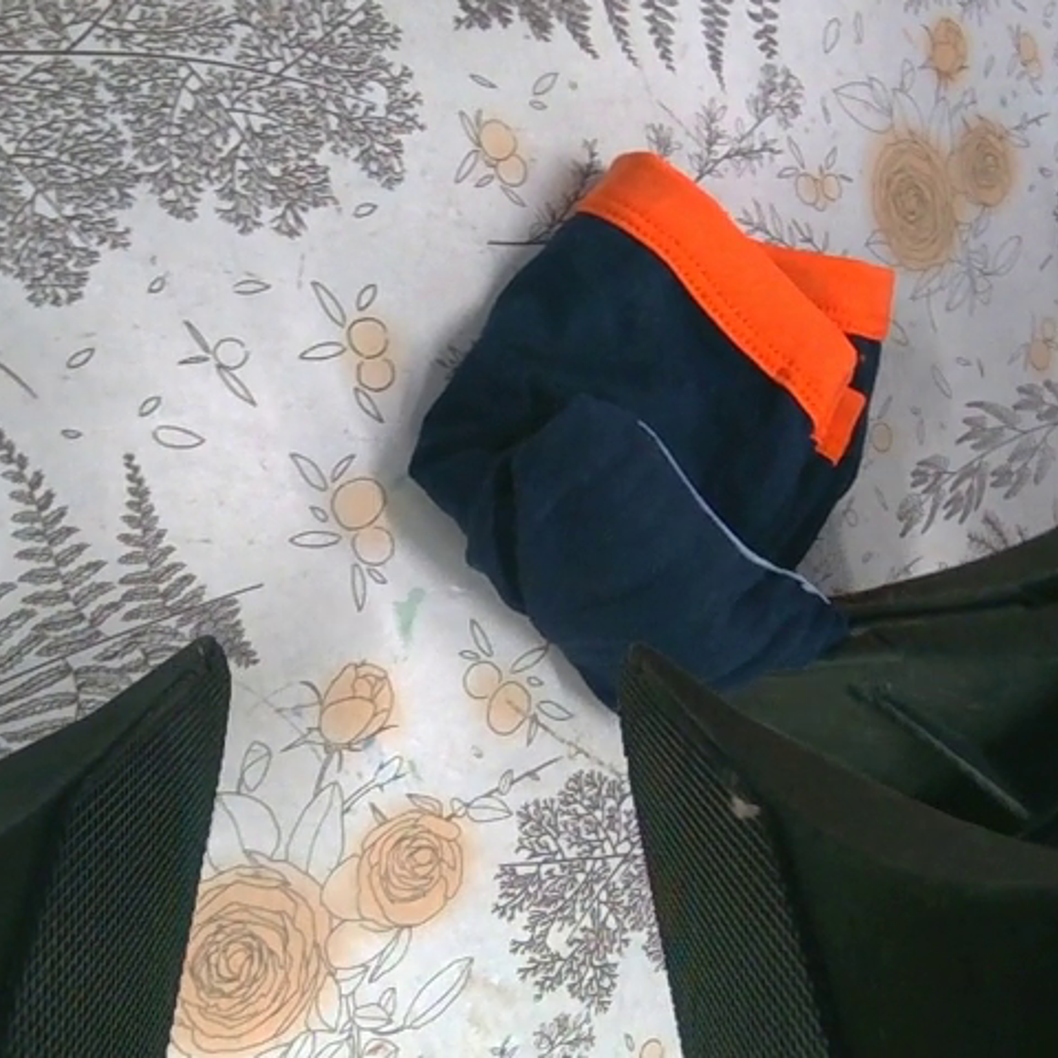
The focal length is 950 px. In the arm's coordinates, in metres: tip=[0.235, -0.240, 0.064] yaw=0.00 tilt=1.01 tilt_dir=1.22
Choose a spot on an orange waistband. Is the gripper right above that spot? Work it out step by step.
Orange waistband: pixel (715, 252)
Going straight down, the gripper lands at: (298, 639)
Gap right in the image ≈ 0.079 m
Gap up in the image ≈ 0.084 m
Image right, in the arm's axes = (cos(yaw), sin(yaw)) = (cos(0.00), sin(0.00)) = (1.000, 0.000)
Image up, in the arm's axes = (-sin(yaw), cos(yaw)) = (0.000, 1.000)
Move = gap right · image right + gap up · image up = 0.079 · (1.000, 0.000) + 0.084 · (0.000, 1.000) = (0.079, 0.084) m
Goal = tip + move = (0.235, -0.240) + (0.079, 0.084) = (0.314, -0.156) m
Distance to move = √(0.079² + 0.084²) = 0.115 m
Lined up (within 0.02 m)? 0.115 ≥ 0.02, so no
